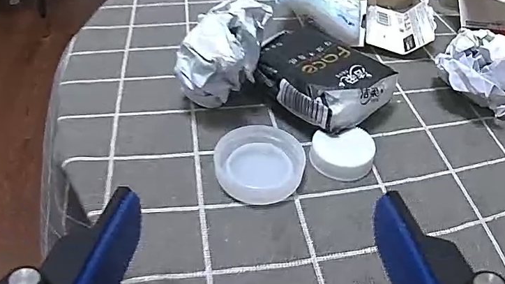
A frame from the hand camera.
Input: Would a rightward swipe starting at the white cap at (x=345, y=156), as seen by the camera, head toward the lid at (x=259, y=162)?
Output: no
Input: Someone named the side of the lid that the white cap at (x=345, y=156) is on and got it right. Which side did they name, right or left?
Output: right
